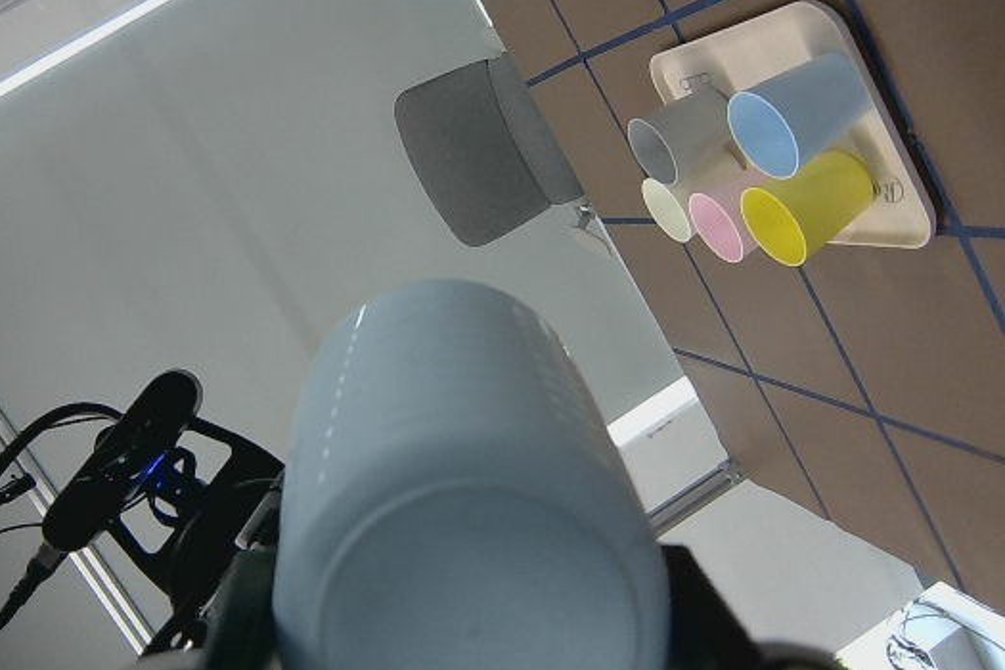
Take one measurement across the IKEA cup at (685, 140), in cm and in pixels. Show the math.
True size ≈ 7.2 cm
Edges: (668, 104), (700, 169)
Size in pixels = sqrt((700 - 668)^2 + (169 - 104)^2) = 72 px
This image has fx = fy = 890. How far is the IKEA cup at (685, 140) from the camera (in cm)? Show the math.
Distance from the camera = focal length * true size / size in pixels = 890 * 7.2 / 72 = 89.0 cm
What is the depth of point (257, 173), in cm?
219.6
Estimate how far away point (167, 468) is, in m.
0.392
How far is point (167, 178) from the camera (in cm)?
216.3
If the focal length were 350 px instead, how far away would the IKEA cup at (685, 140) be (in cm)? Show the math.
Distance from the camera = focal length * true size / size in pixels = 350 * 7.2 / 72 = 35.0 cm
